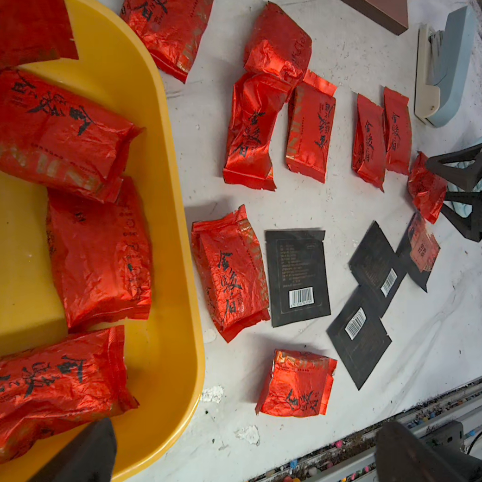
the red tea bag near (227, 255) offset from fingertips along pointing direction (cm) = 16.4
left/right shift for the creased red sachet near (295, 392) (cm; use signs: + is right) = 4.3
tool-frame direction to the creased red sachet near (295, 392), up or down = down
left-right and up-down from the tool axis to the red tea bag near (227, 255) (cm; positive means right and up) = -1.7, -2.1
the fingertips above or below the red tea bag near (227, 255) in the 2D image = below
